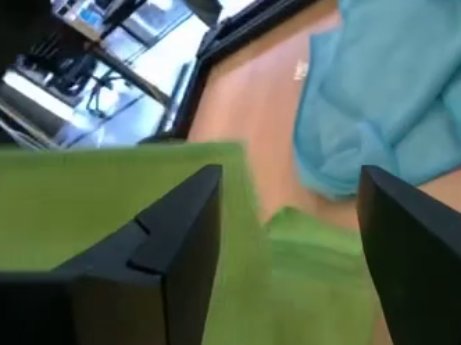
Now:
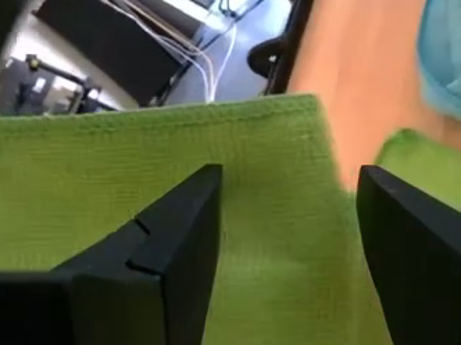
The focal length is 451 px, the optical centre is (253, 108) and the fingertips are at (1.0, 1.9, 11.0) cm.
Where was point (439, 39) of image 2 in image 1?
[311, 133]
